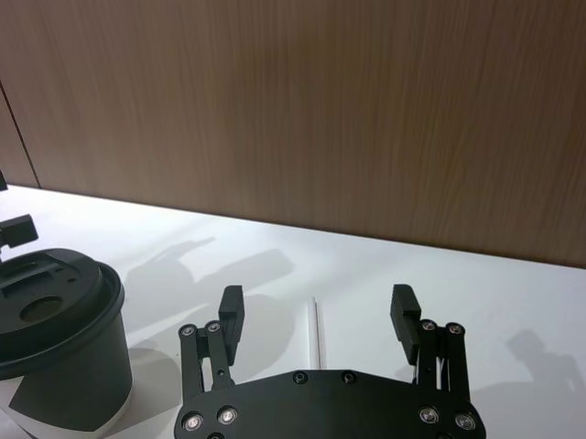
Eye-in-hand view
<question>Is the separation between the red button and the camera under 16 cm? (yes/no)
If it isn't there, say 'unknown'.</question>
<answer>unknown</answer>
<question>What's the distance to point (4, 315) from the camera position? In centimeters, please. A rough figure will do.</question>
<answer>18</answer>
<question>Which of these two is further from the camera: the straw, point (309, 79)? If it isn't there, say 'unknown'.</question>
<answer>point (309, 79)</answer>
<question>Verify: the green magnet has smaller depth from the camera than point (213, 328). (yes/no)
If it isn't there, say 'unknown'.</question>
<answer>unknown</answer>
